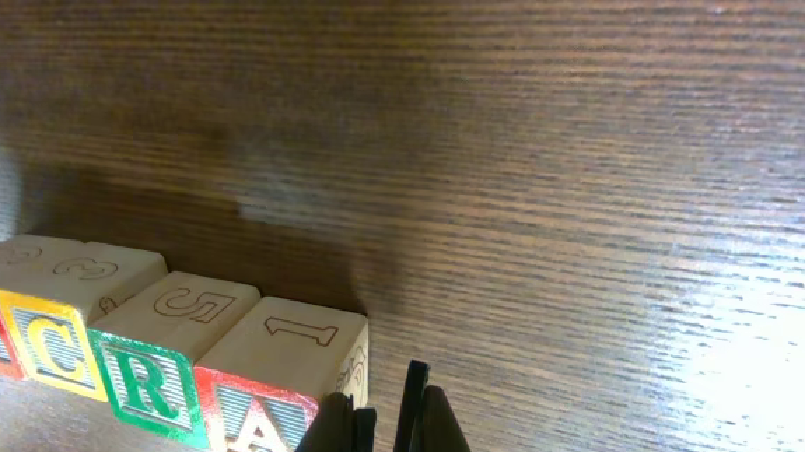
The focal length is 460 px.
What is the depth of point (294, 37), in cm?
9.2
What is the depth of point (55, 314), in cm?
10.9
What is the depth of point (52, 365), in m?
0.119
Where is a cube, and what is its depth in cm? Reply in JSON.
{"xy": [158, 333], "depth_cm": 10.4}
